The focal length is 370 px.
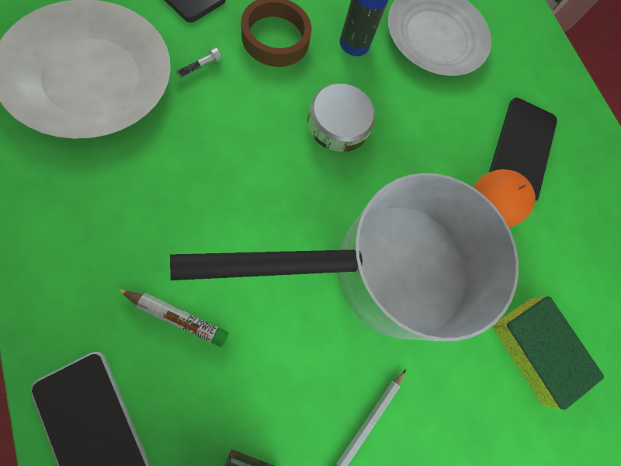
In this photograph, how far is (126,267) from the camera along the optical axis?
413 mm

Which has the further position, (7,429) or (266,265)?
(7,429)

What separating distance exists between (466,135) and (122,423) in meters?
0.54

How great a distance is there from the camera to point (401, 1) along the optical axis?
22.15 inches

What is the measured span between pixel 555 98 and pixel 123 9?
24.70 inches

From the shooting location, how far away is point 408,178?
38.9cm

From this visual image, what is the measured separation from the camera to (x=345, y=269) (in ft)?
1.17

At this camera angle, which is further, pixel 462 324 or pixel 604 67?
pixel 604 67

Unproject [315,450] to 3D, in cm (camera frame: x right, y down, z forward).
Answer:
(0.5, 22.7, 39.1)

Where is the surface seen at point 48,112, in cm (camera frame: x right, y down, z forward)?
(-30.8, -14.2, 44.0)

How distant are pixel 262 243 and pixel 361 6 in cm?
31.8

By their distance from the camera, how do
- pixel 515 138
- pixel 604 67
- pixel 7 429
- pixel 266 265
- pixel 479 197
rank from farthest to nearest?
pixel 604 67
pixel 7 429
pixel 515 138
pixel 479 197
pixel 266 265

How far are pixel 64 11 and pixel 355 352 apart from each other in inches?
21.67

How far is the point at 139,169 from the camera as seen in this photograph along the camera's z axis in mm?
446

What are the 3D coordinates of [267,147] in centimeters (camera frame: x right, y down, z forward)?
(-5.5, -11.0, 47.9)

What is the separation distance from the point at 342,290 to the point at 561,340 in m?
0.26

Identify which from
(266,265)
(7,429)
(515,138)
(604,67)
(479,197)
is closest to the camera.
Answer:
(266,265)

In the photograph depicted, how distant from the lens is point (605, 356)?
1.535 ft

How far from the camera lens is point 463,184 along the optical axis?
15.58 inches

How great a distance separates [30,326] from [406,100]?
0.53 metres

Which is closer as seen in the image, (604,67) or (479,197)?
(479,197)

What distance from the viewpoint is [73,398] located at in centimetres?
36.5

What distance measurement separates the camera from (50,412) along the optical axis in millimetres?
359
